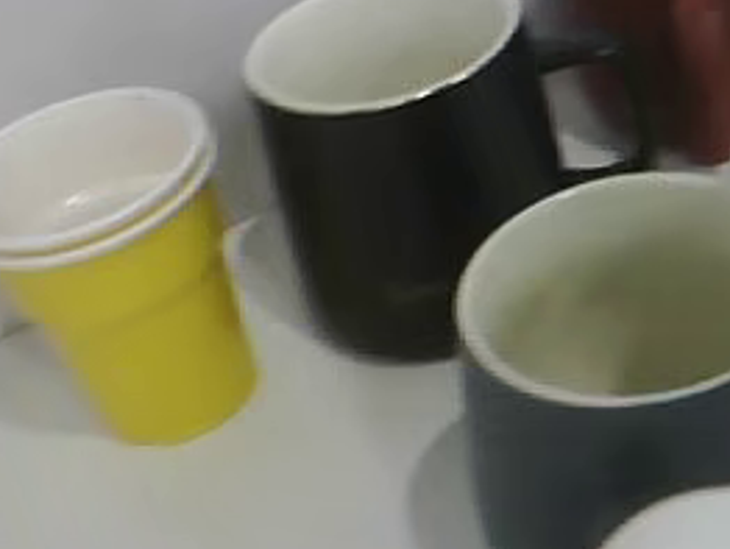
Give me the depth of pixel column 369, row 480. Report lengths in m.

0.380

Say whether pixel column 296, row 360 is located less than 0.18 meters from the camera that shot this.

no

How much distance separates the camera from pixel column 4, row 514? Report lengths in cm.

40.9

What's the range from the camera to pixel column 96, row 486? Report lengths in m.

0.409

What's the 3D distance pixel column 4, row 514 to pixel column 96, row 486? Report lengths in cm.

2.7

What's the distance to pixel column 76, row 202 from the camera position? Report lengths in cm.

41.1

